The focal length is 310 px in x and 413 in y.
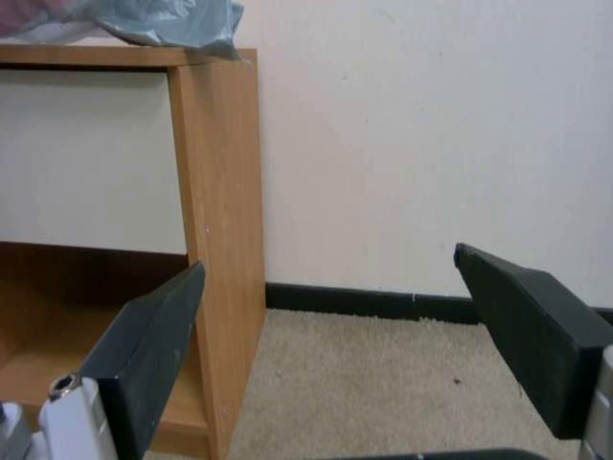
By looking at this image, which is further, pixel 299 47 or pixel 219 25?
pixel 299 47

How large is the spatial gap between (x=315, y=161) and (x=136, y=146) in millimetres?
397

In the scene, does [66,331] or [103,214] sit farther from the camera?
[66,331]

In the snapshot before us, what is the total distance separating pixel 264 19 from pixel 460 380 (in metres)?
0.667

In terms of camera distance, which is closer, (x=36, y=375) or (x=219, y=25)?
(x=219, y=25)

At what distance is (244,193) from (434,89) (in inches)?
15.95

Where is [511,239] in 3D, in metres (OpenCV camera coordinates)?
(0.468, 0.012, 0.706)

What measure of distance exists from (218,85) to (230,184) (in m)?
0.115

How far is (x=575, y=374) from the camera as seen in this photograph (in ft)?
0.236

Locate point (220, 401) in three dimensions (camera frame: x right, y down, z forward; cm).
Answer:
(-13.6, 19.8, 48.1)

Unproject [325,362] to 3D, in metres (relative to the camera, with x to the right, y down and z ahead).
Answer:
(0.039, 0.205, 0.653)

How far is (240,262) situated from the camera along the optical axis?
0.558 m

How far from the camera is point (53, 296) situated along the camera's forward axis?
0.618 metres

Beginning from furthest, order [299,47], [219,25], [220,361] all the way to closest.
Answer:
1. [299,47]
2. [220,361]
3. [219,25]

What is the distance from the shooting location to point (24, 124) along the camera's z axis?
34.0 centimetres

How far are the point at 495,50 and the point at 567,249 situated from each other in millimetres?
395

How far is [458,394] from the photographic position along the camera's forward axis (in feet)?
1.977

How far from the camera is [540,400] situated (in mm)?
83

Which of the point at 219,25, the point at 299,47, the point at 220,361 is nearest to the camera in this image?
the point at 219,25

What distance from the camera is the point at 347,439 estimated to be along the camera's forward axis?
524 mm

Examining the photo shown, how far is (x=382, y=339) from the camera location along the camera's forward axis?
713 mm

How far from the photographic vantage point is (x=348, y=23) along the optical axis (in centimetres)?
58.7

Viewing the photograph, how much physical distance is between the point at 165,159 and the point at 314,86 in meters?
0.368
